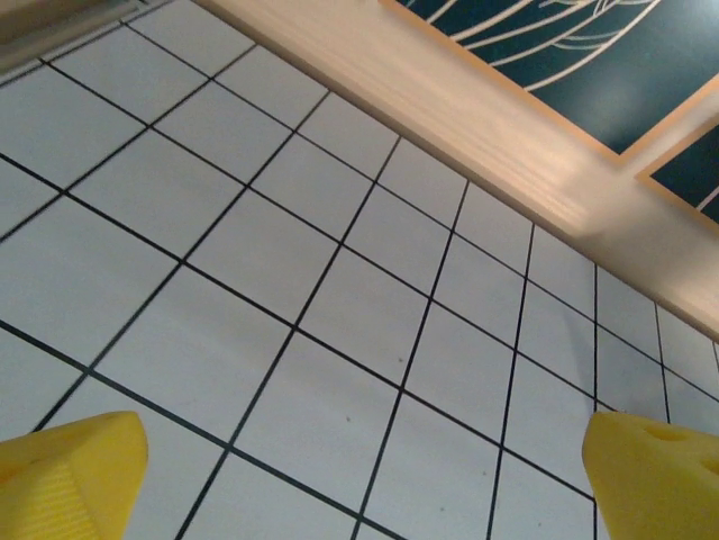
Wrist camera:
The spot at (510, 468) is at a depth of 36 cm.
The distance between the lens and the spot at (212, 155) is 40 cm.
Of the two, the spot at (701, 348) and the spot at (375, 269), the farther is the spot at (701, 348).
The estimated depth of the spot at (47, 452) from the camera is 7 cm.
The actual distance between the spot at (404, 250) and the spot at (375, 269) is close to 5 cm.
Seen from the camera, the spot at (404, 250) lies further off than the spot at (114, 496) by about 36 cm.
